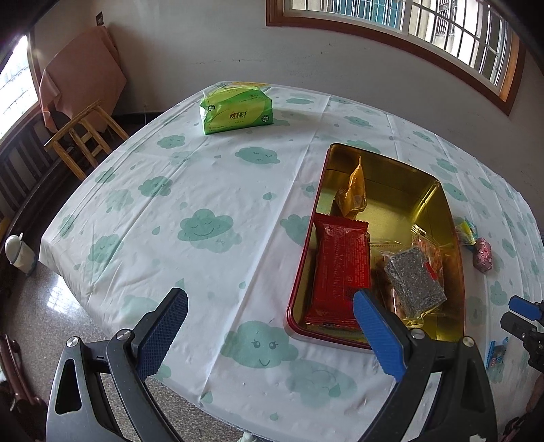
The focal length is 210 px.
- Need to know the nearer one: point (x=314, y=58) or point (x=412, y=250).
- point (x=412, y=250)
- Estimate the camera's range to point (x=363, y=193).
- 21.6 centimeters
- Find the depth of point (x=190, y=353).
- 16.1 centimeters
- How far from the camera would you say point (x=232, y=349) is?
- 16.5 centimeters
